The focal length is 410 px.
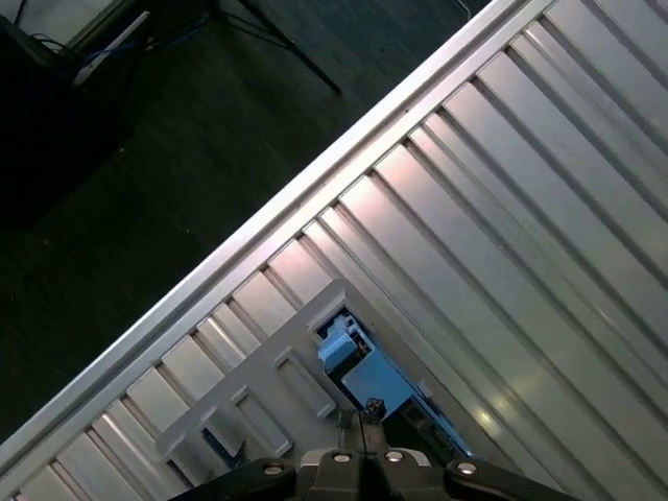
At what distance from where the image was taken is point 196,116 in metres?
1.18

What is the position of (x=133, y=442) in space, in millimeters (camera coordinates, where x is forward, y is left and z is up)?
(336, 165, -154)

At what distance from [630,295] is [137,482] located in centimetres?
43.5

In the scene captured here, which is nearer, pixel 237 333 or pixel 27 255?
pixel 237 333

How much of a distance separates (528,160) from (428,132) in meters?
0.09

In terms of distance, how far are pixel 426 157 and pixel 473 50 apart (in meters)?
0.10

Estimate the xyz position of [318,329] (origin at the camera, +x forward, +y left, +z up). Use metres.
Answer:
(0.299, 0.011, -0.054)

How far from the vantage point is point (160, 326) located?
34.3cm

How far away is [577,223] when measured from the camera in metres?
0.34

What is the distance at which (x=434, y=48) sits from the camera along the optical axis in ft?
3.94

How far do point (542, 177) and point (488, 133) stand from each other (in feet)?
0.19

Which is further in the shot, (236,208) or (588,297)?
(236,208)

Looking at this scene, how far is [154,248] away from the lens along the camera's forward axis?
1.16 metres

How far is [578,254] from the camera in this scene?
0.34 metres

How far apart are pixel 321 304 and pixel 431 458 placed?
6.53 inches

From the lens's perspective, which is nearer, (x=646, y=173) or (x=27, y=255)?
(x=646, y=173)

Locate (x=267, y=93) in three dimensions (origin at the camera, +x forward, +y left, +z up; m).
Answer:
(1.188, 0.192, 0.467)

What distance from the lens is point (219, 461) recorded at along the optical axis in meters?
0.32

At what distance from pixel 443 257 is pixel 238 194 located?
92.0 centimetres

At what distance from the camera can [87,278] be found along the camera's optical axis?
1.16m

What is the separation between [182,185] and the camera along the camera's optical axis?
3.845 ft
